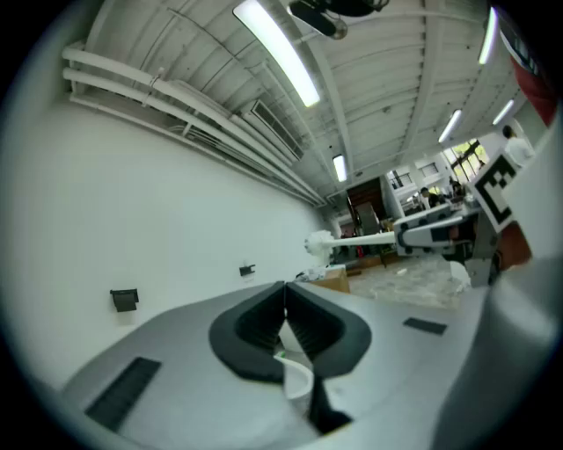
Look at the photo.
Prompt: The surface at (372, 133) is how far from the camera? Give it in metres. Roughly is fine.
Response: 2.07

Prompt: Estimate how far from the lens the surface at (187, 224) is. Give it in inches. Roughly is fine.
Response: 41

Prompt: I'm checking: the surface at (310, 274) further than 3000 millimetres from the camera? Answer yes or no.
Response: No.

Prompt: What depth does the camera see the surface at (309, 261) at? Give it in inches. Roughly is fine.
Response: 112

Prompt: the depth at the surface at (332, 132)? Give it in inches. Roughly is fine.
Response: 79

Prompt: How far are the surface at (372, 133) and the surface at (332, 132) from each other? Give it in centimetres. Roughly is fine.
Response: 95

